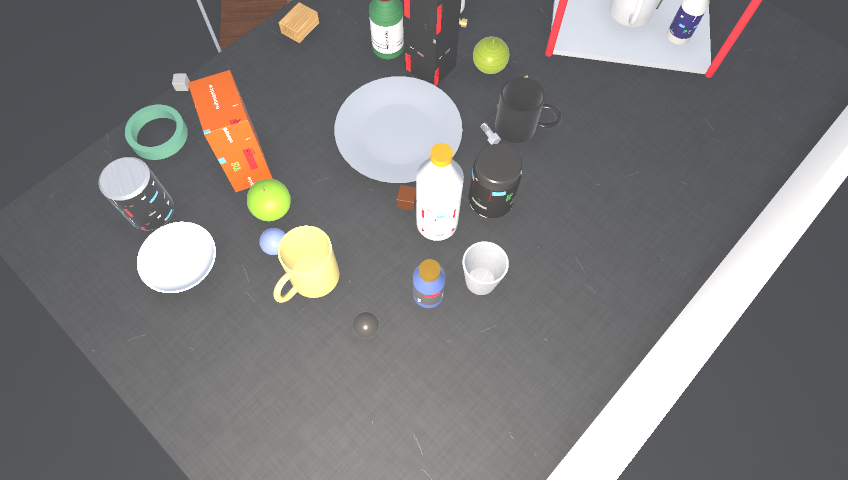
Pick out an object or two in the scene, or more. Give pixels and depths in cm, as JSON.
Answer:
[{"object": "bottle", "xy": [428, 284], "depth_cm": 87.7}, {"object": "jar", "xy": [495, 180], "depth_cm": 91.2}]

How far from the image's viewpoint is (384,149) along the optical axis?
3.490 feet

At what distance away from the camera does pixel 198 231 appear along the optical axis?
978 mm

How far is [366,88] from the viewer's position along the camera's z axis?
3.603ft

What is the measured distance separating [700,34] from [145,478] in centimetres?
166.6

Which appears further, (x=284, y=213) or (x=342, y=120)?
(x=342, y=120)

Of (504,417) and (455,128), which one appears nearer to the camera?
(504,417)

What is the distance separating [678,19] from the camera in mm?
1117

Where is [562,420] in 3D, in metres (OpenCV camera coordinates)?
(0.197, 0.257, 0.883)

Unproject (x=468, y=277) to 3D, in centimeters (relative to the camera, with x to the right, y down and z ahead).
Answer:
(6.4, 5.4, 89.8)

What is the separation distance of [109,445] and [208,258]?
0.993 metres

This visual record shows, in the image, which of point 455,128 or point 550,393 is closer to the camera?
point 550,393

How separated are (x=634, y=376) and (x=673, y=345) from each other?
12.0 centimetres

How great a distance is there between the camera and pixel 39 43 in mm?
2217

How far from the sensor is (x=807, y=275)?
187.6 centimetres

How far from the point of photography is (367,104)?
1.095 metres

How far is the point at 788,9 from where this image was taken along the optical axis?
7.611 ft

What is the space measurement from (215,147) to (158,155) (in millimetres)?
195
